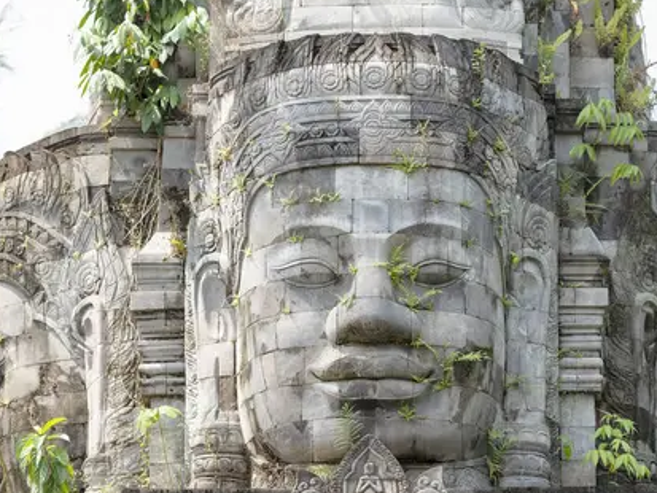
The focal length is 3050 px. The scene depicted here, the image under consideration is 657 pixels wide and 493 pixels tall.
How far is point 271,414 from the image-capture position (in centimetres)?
2783

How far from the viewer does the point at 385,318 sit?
2743 centimetres

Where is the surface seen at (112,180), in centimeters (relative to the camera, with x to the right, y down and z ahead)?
(-215, -66, 3040)

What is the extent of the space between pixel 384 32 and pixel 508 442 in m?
4.09

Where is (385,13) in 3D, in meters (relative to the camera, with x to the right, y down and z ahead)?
(0.55, -2.24, 29.31)

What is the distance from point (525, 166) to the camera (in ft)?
94.9

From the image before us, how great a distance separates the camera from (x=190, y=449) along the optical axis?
1127 inches

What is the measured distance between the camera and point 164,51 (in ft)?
98.6

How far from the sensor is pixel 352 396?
90.0ft

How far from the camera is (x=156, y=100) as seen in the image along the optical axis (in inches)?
1182

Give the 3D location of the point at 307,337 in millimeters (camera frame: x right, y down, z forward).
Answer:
(-188, 833, 27780)

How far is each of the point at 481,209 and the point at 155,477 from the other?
158 inches

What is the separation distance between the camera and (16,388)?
30442 mm

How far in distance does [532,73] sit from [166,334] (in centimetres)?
430

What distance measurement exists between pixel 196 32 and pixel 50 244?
268 cm

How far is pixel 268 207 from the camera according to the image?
28.2 meters

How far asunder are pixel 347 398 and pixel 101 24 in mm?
5273

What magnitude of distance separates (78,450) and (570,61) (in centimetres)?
623
